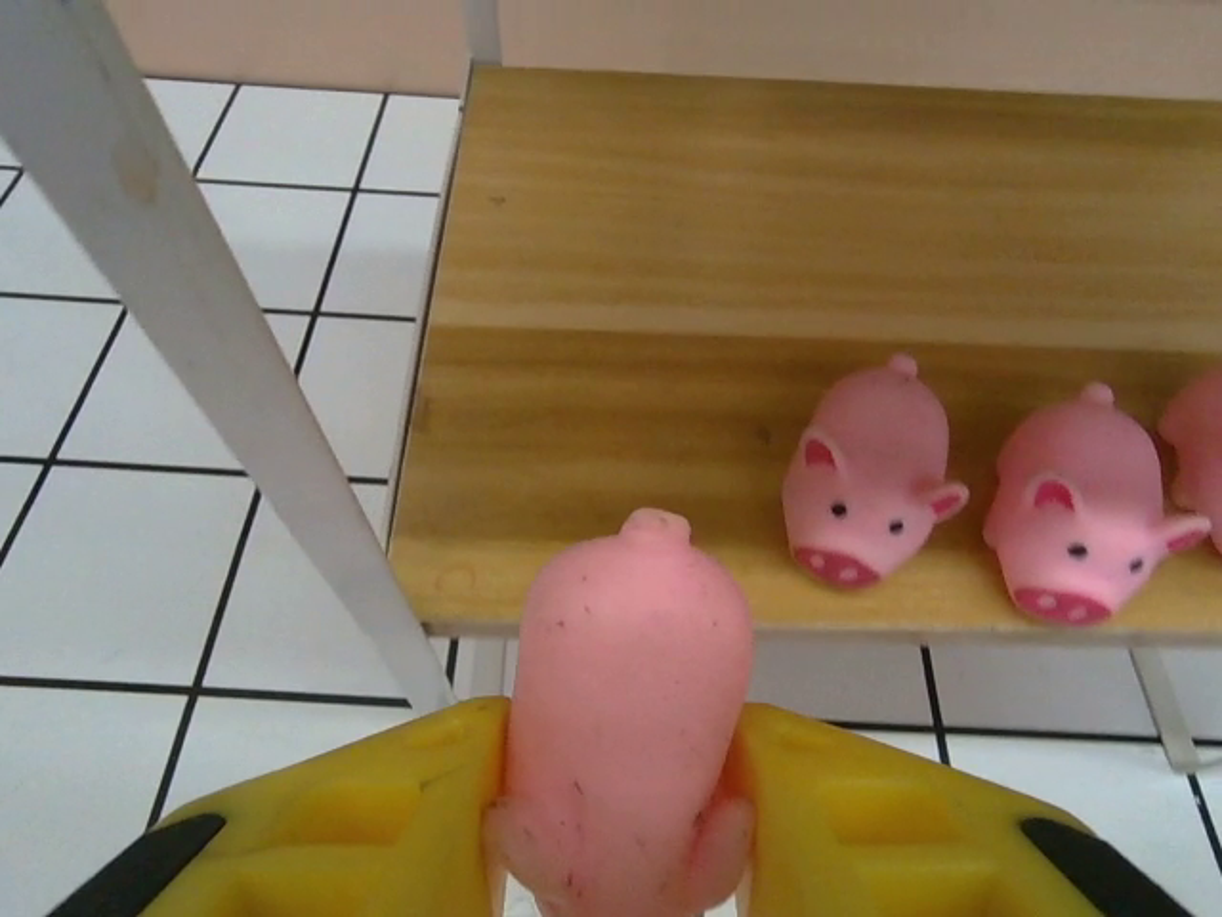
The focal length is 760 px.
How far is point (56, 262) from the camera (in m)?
0.412
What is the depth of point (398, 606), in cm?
13.7
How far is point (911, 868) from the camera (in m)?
0.058
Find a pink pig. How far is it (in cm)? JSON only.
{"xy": [631, 650], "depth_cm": 7.2}
